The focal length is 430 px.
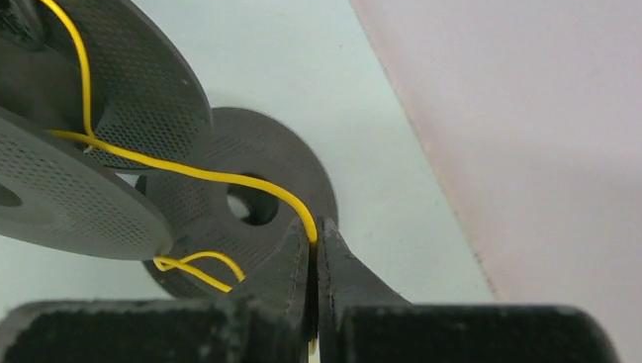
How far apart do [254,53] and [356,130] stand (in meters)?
0.183

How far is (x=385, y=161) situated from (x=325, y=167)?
0.383 feet

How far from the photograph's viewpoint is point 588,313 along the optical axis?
597mm

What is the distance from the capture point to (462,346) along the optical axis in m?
0.033

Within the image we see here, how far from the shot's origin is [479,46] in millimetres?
632

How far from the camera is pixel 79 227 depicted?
0.632ft

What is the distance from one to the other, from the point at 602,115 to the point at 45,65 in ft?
1.959

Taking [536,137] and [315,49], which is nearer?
[536,137]

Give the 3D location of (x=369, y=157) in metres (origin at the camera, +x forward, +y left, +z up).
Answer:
(0.625, -0.071, 0.035)

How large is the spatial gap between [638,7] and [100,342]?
63.8cm

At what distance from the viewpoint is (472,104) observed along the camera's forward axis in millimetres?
657

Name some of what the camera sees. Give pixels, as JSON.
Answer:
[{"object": "yellow cable", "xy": [190, 172]}]

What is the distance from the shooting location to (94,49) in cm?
17.4

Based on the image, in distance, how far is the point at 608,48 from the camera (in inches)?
20.48

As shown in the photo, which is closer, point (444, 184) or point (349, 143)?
point (349, 143)

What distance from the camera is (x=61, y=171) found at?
5.82 inches

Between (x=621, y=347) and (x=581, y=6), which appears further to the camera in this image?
(x=621, y=347)

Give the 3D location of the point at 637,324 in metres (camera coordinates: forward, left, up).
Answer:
(0.557, -0.413, -0.187)
